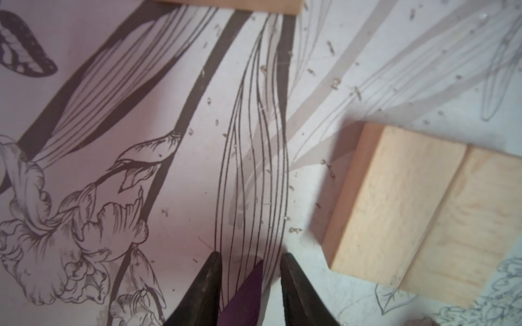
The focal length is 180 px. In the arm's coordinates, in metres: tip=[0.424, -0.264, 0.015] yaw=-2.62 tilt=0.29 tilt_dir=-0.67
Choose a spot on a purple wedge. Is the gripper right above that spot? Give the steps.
Purple wedge: at (246, 293)
Where the gripper would land: (253, 259)
Offset right in the picture: about -0.003 m
Offset up in the picture: about -0.012 m
Picture right, in the arm's axes = (cos(yaw), sin(yaw)) = (cos(-2.62), sin(-2.62)) = (-0.867, -0.498)
Picture up, in the arm's axes = (-sin(yaw), cos(yaw)) = (0.498, -0.867)
Move = offset right * picture right + offset up * picture up = -0.003 * (-0.867, -0.498) + (-0.012) * (0.498, -0.867) = (-0.003, 0.012) m
New position = tip + move = (0.424, -0.264) + (-0.003, 0.012) = (0.421, -0.252) m
Distance to move = sqrt((-0.003)^2 + 0.012^2) = 0.012 m
Lined up (within 0.02 m)? 0.012 < 0.02, so yes
